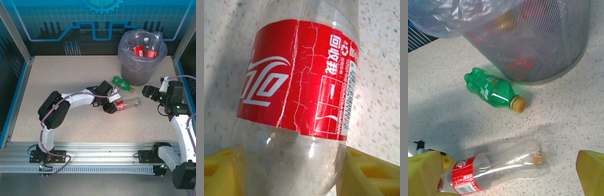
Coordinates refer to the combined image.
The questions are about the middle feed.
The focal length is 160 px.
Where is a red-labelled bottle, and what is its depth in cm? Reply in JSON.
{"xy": [298, 98], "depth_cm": 6.0}
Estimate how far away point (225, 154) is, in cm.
7.9
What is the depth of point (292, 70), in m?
0.06
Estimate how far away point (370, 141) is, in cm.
13.4
